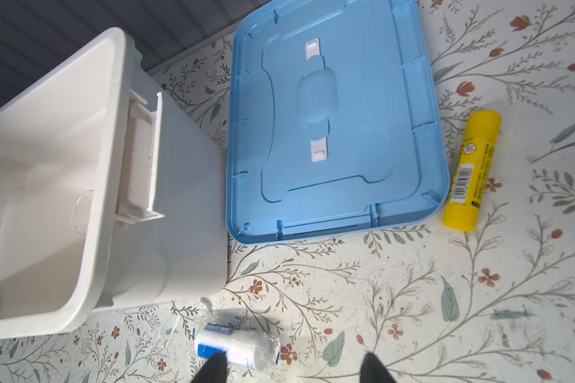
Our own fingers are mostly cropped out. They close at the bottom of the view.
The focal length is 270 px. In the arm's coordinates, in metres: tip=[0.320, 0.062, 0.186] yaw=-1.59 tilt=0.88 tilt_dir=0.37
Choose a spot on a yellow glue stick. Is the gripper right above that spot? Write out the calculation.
Yellow glue stick: pixel (482, 130)
Spot straight below the gripper: (368, 332)
Offset right in the picture ≈ 0.113 m
Offset up in the picture ≈ 0.153 m
Picture right, in the arm's axes = (cos(yaw), sin(yaw)) = (cos(-1.59), sin(-1.59)) = (-0.019, -1.000)
Picture up, in the arm's axes = (-sin(yaw), cos(yaw)) = (1.000, -0.019)
Move = offset right × picture right + offset up × picture up = 0.113 × (-0.019, -1.000) + 0.153 × (1.000, -0.019) = (0.151, -0.116) m
Goal = tip + move = (0.320, 0.062) + (0.151, -0.116) = (0.471, -0.054) m
Distance to move = √(0.151² + (-0.116)²) = 0.190 m
Lined up (within 0.02 m)? 0.190 ≥ 0.02, so no
